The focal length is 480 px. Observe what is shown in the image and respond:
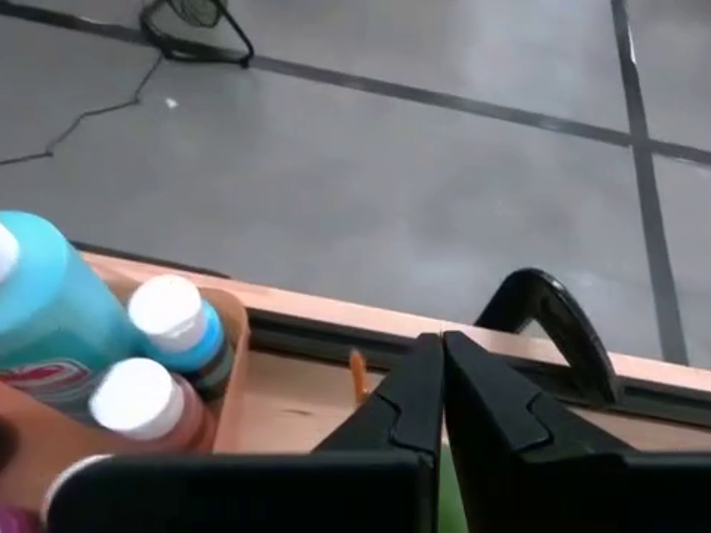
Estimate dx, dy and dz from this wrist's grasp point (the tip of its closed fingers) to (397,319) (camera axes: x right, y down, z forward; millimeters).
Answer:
(6, 15, 199)

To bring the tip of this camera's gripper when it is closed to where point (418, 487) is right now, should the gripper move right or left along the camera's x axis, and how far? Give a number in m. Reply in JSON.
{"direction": "left", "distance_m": 0.017}

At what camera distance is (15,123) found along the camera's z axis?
4.884ft

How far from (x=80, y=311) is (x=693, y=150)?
81.42 inches

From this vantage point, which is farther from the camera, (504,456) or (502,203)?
(502,203)

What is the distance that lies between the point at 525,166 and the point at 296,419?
1.476 m

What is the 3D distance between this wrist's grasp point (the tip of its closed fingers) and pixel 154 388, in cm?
12.5

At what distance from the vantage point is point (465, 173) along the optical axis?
1519 mm

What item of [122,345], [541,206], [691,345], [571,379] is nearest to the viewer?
[122,345]

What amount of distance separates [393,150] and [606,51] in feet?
3.802

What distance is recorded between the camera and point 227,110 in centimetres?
157.7

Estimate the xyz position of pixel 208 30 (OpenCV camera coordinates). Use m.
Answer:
(-0.513, -0.832, 1.737)

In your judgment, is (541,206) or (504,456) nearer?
(504,456)

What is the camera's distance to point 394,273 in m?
1.316

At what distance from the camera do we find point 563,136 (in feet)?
5.403

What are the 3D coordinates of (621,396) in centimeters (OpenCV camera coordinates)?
(15.8, 7.7, 27.0)

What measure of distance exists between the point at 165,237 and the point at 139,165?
0.887 ft

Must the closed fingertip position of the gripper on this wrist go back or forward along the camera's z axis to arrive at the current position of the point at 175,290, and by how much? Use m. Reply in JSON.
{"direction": "forward", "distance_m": 0.096}

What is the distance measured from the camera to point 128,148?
1471 millimetres

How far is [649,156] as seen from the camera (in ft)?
5.357

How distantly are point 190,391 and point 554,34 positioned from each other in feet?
7.354

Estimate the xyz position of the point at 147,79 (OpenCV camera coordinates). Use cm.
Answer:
(-67.1, -60.9, 162.3)

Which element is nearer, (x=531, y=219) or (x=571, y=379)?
(x=571, y=379)

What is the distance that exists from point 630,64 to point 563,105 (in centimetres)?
47.6

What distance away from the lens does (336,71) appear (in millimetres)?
1715

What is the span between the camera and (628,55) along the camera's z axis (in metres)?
1.940

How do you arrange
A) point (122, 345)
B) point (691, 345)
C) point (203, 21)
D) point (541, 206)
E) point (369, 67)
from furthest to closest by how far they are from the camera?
point (369, 67)
point (203, 21)
point (541, 206)
point (691, 345)
point (122, 345)
